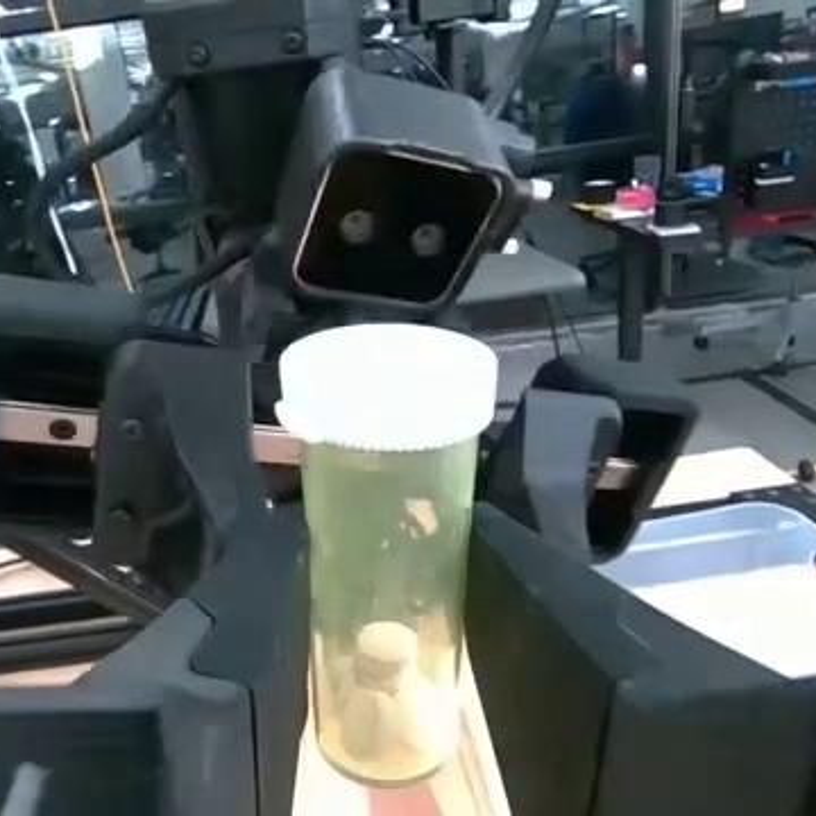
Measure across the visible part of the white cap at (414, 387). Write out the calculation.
True span: about 2.6 cm
Edge pixels: (282, 387), (495, 387)
Apparent span = 495 - 282 = 213 px
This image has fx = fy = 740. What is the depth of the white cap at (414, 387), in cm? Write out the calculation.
Depth = focal length * true span / apparent span = 740 * 2.6 / 213 = 9.0 cm
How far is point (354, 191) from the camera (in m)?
0.160
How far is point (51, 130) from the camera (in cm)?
335.4
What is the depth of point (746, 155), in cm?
186.7
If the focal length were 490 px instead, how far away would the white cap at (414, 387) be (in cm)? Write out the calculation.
Depth = focal length * true span / apparent span = 490 * 2.6 / 213 = 6.0 cm
